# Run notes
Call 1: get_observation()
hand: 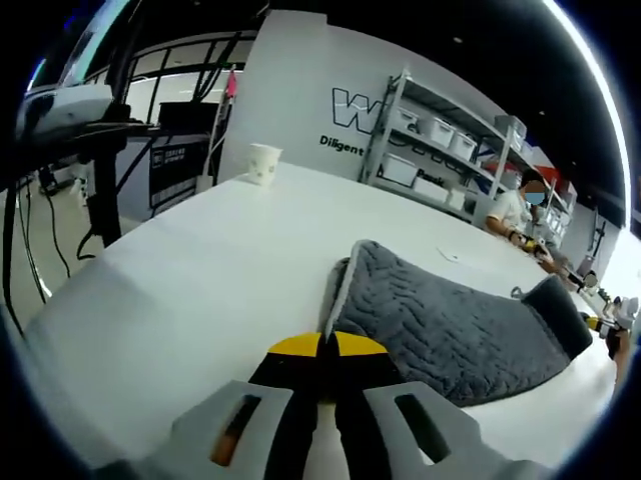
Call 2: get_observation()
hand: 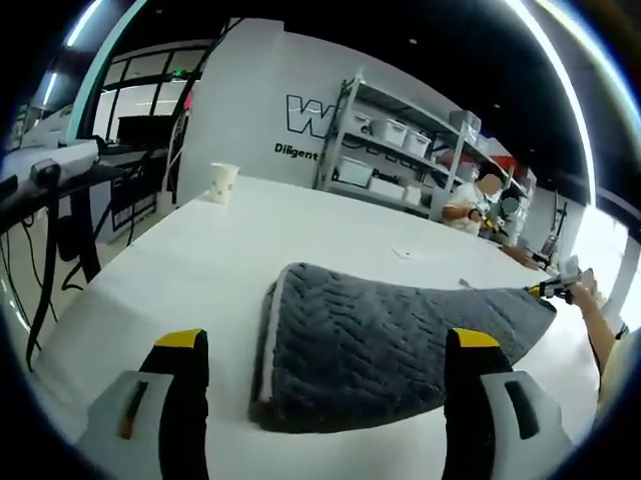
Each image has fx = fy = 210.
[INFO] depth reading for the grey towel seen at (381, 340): 175 mm.
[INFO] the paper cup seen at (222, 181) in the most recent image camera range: 413 mm.
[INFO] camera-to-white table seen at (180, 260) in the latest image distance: 209 mm.
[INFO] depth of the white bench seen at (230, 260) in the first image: 182 mm.
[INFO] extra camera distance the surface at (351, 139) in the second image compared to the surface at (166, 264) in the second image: 2279 mm.
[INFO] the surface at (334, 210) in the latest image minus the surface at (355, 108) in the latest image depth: -1629 mm.
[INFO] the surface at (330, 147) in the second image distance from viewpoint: 2360 mm.
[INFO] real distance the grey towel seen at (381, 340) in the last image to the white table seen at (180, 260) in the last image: 235 mm.
